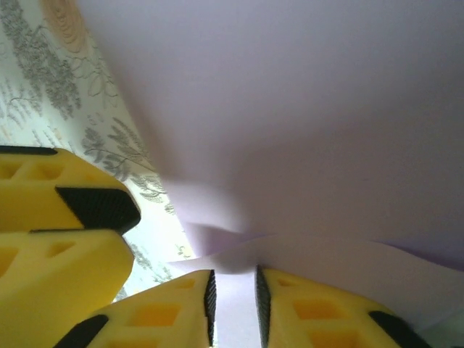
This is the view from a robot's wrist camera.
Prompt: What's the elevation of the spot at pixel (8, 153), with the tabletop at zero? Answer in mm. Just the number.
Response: 38

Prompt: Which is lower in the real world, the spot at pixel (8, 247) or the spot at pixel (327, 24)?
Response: spot at pixel (327, 24)

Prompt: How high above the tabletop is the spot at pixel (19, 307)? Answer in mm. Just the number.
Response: 56

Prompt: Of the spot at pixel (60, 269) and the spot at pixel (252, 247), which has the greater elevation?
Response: spot at pixel (60, 269)

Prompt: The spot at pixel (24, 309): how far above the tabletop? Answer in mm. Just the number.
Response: 55

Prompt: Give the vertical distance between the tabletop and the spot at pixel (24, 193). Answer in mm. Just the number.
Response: 41

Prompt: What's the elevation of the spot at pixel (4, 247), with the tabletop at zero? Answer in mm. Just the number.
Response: 52

